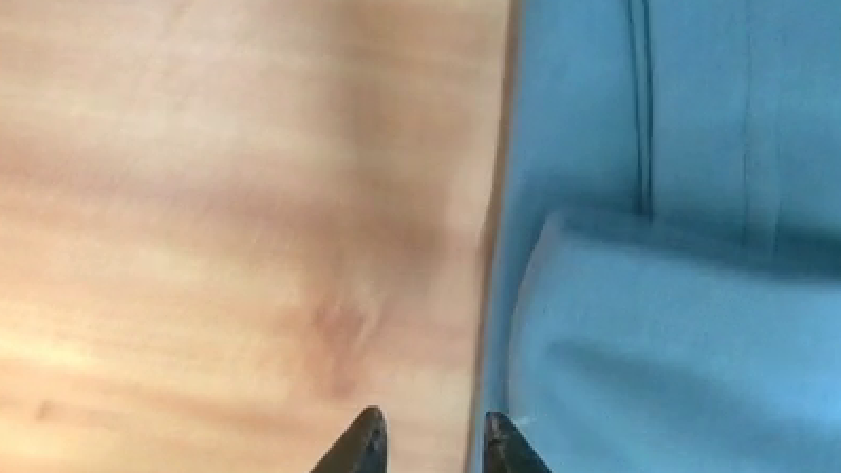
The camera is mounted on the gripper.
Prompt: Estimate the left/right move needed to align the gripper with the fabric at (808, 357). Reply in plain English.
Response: Taken left-right from the claw, the fabric at (808, 357) is located 81mm to the right.

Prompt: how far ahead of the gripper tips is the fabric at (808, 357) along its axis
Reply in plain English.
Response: The approach-axis offset between the TCP and the fabric at (808, 357) is 29mm.

